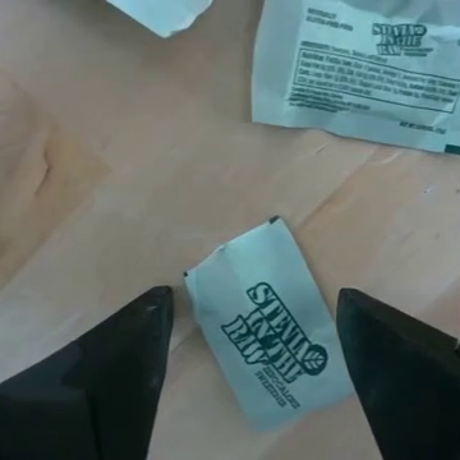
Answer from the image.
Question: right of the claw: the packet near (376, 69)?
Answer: yep

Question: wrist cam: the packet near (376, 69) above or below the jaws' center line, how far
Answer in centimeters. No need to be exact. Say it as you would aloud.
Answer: six centimetres up

